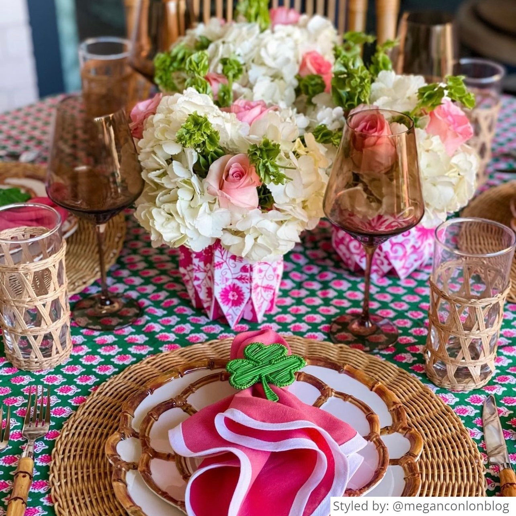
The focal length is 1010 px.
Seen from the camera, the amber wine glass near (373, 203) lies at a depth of 35.4in.
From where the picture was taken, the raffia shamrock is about 32.6in away.
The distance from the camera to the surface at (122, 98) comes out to 52.3in.
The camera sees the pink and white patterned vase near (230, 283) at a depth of 38.1in.
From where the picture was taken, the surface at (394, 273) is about 41.9in away.
